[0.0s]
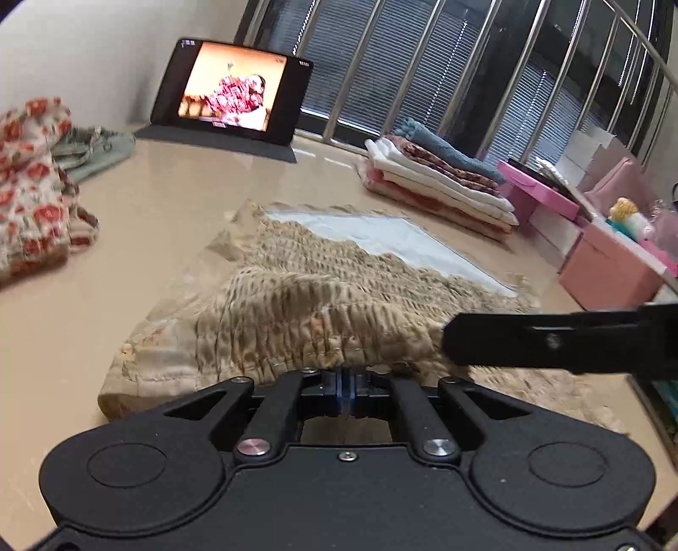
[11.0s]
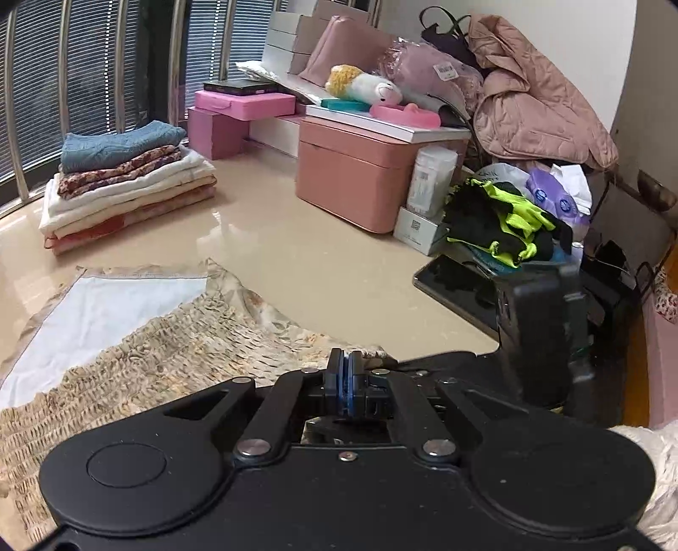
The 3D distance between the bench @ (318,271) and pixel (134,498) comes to 324 mm.
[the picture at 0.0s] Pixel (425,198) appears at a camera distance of 491 mm.
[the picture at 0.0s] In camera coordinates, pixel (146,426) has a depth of 58 mm.
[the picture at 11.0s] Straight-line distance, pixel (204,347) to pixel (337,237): 234 mm.
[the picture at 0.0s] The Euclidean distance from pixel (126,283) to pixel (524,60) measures 945 mm.
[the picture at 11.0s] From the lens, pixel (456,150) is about 454 mm away.
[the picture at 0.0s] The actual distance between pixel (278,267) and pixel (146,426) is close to 177 mm.
